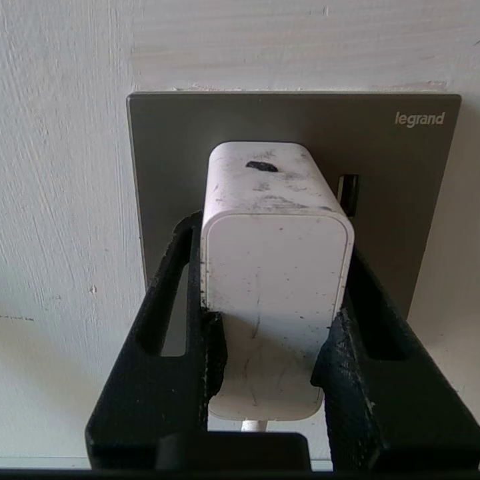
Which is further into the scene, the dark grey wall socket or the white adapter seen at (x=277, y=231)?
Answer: the dark grey wall socket
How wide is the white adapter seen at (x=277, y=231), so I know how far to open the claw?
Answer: 2.9 cm
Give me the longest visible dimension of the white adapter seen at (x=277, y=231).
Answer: 7.1 cm
